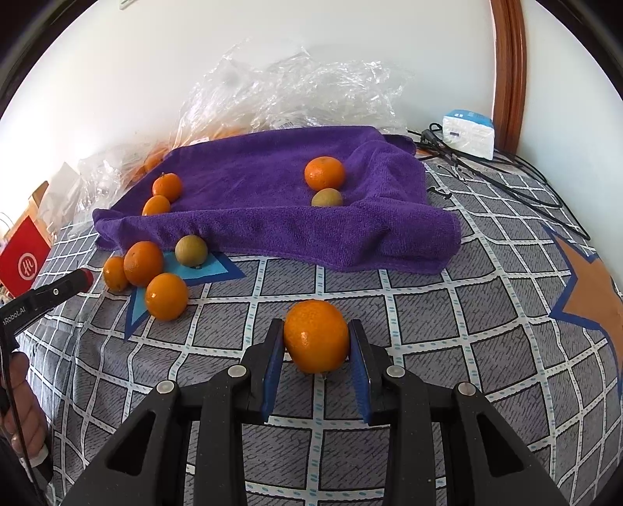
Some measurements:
Prompt: What is the true 3D distance from the spot at pixel (498,369) to the purple towel at (273,218)?
A) 17.0 centimeters
B) 8.6 centimeters
C) 33.4 centimeters
D) 4.4 centimeters
Response: A

Prompt: The small green-brown fruit at (327,197) is how far from the camera?
A) 9.6 centimeters
B) 18.4 centimeters
Response: B

Prompt: Does the spot at pixel (311,464) lie farther from the camera than the orange at (324,172)?
A) No
B) Yes
Response: A

Prompt: From the camera, how far is the spot at pixel (308,322)?
A) 10.3 centimeters
B) 28.1 centimeters
C) 17.0 centimeters
D) 6.2 centimeters
Response: A

Prompt: The orange at (324,172) to the spot at pixel (224,201), how far?
A) 11.0 centimeters
B) 23.4 centimeters
Response: A

Prompt: How far does the camera sit from the purple towel at (273,218)?
A) 15.9 centimeters
B) 7.4 centimeters
Response: A

Prompt: The spot at pixel (224,201) — depth?
A) 110.4 centimeters
B) 23.6 centimeters
C) 51.1 centimeters
D) 238.9 centimeters
Response: B

